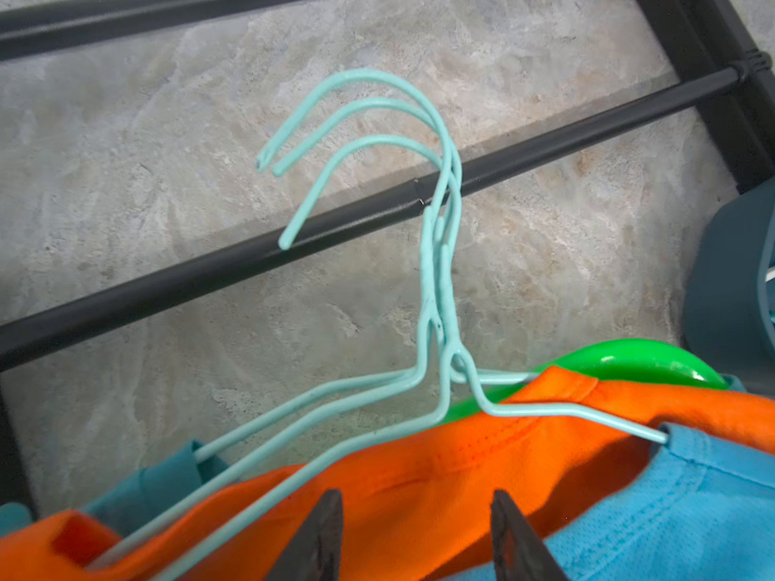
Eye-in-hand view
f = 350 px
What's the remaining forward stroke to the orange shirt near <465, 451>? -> about 2.0 cm
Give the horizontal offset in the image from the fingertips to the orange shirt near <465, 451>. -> 1.6 cm to the right
